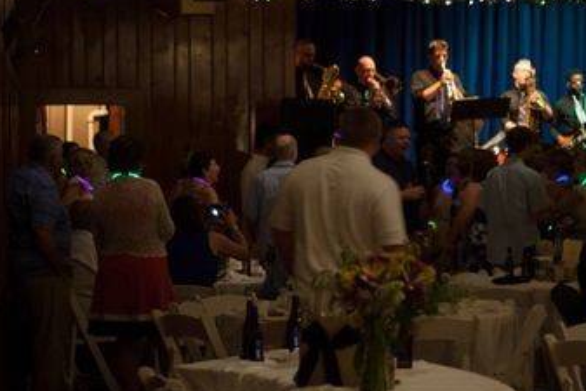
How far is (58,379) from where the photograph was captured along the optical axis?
10590 millimetres

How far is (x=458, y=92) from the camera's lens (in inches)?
829

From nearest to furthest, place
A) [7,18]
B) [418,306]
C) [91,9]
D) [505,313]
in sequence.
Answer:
[418,306]
[505,313]
[7,18]
[91,9]

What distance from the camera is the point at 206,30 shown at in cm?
2173

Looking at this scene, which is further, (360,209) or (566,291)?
(566,291)

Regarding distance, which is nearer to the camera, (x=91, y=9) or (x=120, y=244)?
(x=120, y=244)

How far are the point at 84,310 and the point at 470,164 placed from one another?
332cm

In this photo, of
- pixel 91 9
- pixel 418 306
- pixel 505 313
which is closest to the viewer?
pixel 418 306

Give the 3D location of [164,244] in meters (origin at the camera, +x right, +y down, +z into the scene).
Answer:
(-0.69, 0.26, 9.68)

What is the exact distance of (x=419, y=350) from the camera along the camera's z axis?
8.72 m

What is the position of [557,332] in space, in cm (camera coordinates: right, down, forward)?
(154, 80, 1047)

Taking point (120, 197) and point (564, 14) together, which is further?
point (564, 14)

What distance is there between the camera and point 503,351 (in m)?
9.13

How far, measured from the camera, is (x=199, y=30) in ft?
71.3

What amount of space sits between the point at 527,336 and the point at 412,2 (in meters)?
14.4

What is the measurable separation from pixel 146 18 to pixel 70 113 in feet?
9.78

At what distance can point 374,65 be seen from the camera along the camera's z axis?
21802 mm

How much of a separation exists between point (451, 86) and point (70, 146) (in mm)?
6836

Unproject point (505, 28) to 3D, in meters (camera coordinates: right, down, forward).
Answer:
(2.72, -2.14, 22.94)

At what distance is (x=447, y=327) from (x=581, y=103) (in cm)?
1402

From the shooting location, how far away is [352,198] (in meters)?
6.43

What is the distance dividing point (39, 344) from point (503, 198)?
9.92 feet

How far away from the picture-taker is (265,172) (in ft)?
35.3
